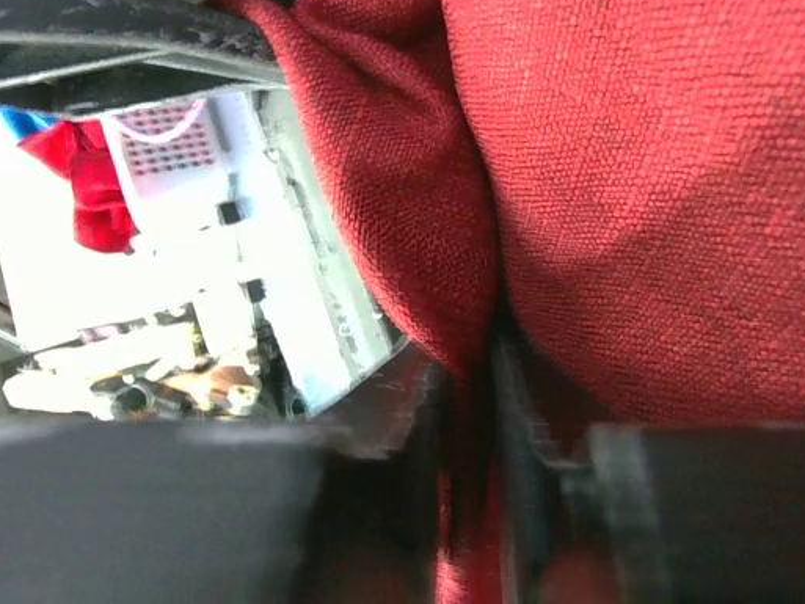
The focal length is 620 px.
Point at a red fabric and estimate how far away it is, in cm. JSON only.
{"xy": [71, 148], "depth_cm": 61.6}
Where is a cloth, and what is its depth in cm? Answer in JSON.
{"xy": [647, 98], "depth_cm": 8.3}
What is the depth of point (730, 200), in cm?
7.8
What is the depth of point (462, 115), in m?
0.111
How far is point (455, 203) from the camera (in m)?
0.110
